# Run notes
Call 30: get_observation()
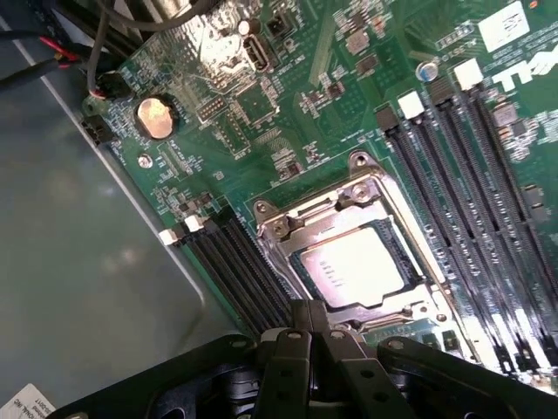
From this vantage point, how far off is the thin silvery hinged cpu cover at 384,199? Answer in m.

approx. 0.154 metres

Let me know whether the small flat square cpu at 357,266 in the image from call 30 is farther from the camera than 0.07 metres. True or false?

true

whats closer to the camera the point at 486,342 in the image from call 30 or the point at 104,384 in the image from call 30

the point at 104,384 in the image from call 30

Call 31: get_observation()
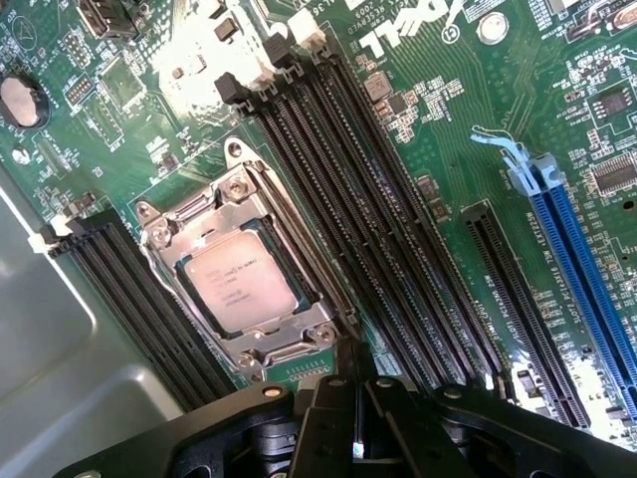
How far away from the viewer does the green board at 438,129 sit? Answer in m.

approx. 0.124 metres

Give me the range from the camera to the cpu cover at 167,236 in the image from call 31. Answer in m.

approx. 0.166 metres

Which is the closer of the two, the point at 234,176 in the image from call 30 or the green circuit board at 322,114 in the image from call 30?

the green circuit board at 322,114 in the image from call 30

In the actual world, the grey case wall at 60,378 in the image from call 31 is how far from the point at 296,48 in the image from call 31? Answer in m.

approx. 0.176 metres

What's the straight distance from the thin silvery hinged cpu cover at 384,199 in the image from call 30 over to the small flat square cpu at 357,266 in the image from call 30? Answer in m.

approx. 0.037 metres

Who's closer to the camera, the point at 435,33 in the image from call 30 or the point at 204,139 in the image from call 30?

the point at 435,33 in the image from call 30

